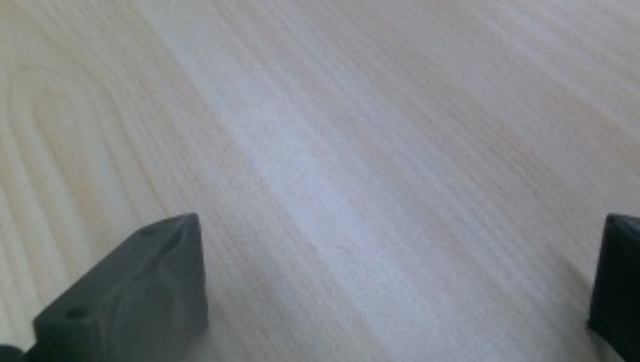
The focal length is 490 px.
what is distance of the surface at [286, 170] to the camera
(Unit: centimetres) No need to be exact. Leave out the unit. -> 12
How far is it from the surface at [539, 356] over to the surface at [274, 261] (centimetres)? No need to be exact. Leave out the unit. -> 6
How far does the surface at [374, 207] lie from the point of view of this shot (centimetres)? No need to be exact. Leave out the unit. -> 11
